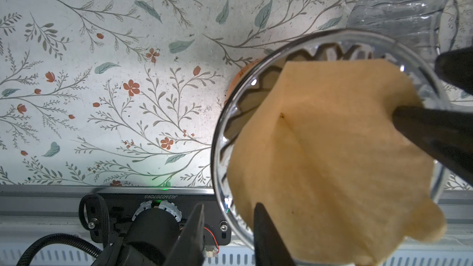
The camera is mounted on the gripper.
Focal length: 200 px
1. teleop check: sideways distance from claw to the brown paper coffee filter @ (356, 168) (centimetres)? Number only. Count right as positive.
+7.4
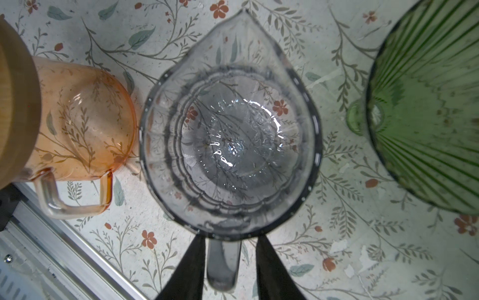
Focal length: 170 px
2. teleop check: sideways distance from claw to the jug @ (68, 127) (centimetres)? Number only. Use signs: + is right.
-10.9
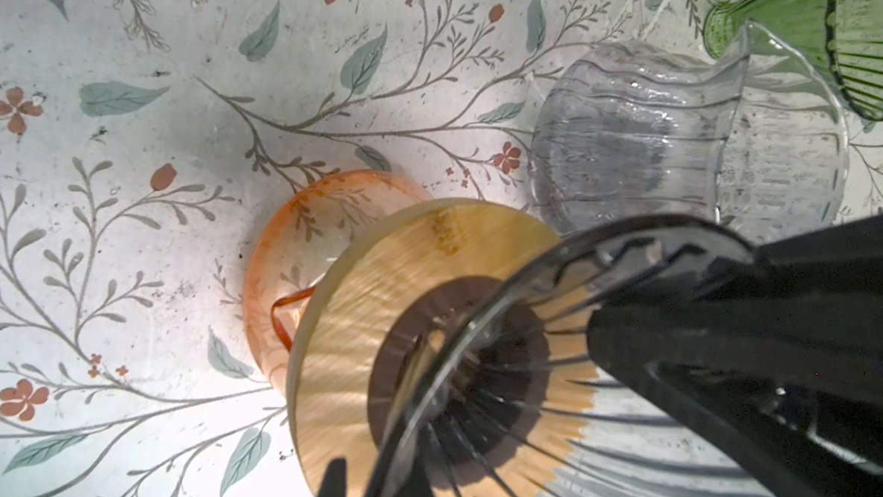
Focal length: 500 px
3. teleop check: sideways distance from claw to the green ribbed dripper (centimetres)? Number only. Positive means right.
+25.7
